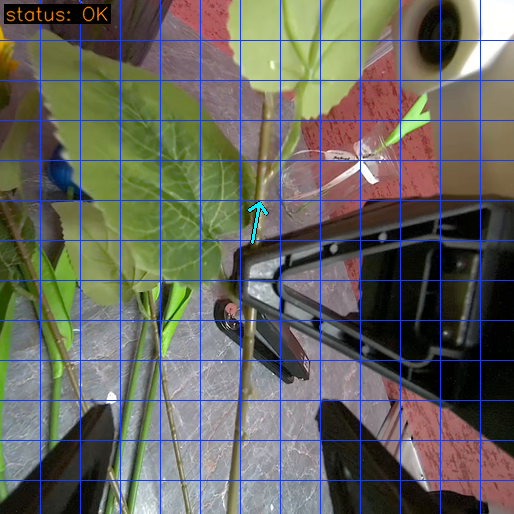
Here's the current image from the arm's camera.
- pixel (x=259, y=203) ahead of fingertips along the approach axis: 4.2 cm
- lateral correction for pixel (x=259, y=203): right
